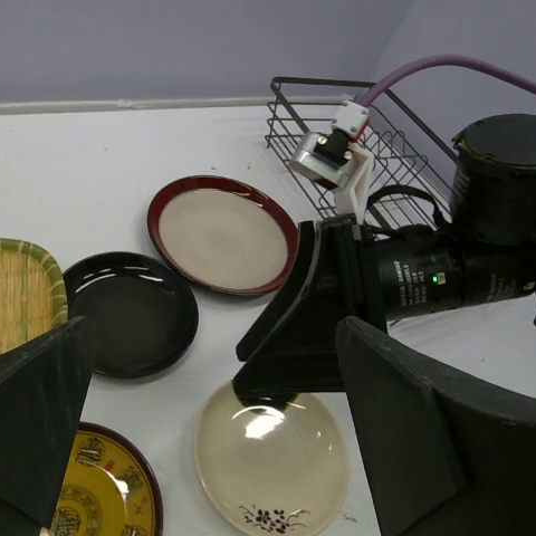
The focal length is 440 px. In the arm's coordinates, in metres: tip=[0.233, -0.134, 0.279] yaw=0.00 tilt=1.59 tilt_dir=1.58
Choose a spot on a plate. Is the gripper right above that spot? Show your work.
Plate: at (216, 228)
Where the gripper would land: (131, 504)
Error right in the picture ≈ 0.060 m
Error up in the picture ≈ 0.330 m
Picture right, in the arm's axes = (cos(yaw), sin(yaw)) = (cos(0.00), sin(0.00)) = (1.000, 0.000)
Picture up, in the arm's axes = (-sin(yaw), cos(yaw)) = (0.000, 1.000)
Move = error right × picture right + error up × picture up = 0.060 × (1.000, 0.000) + 0.330 × (0.000, 1.000) = (0.060, 0.330) m
New position = tip + move = (0.233, -0.134) + (0.060, 0.330) = (0.293, 0.196) m
Length of the move = √(0.060² + 0.330²) = 0.335 m
Lined up (within 0.02 m)? 0.335 ≥ 0.02, so no
